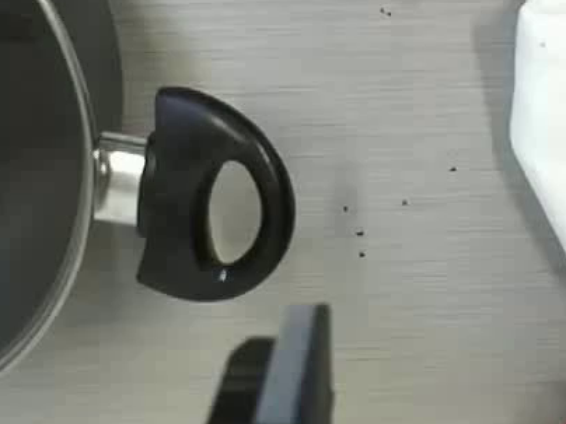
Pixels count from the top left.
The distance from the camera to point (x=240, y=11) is 46.0 centimetres.
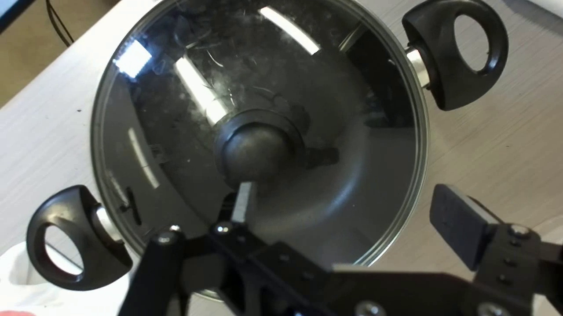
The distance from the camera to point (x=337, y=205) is 25.7 centimetres.
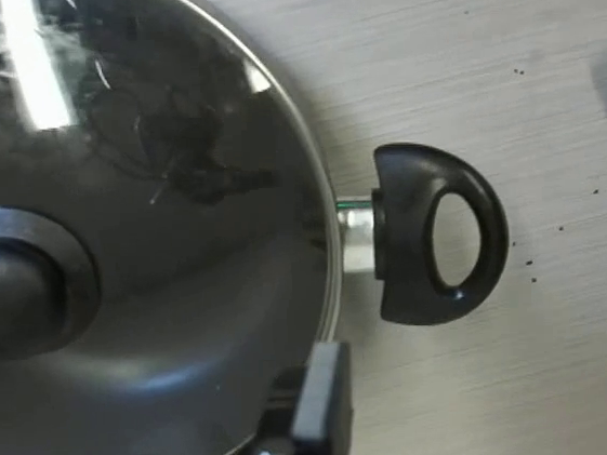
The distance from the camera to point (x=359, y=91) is 42.7 centimetres.
